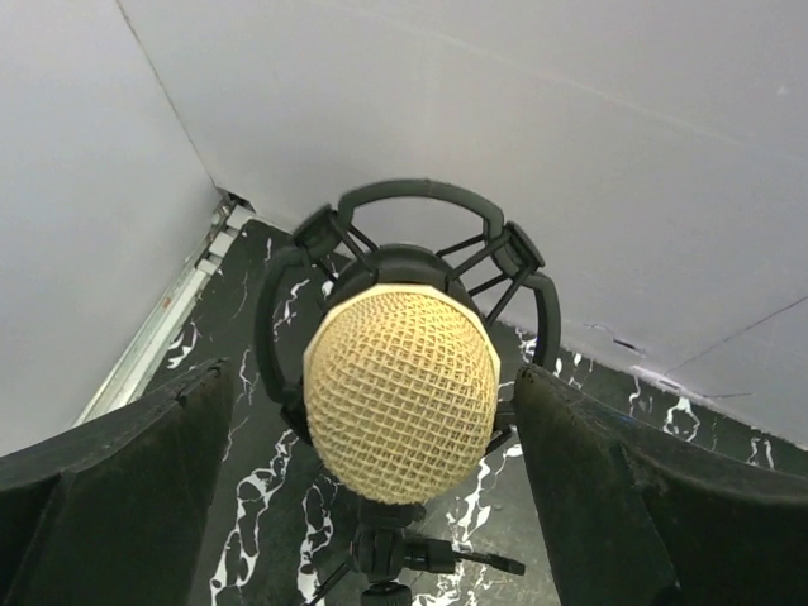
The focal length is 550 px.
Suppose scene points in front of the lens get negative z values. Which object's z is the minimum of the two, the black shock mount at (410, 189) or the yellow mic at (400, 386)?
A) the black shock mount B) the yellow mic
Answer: A
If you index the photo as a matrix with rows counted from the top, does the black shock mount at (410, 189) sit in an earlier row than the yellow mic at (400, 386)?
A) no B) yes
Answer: B
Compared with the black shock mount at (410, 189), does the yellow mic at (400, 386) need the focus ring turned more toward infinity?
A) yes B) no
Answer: B
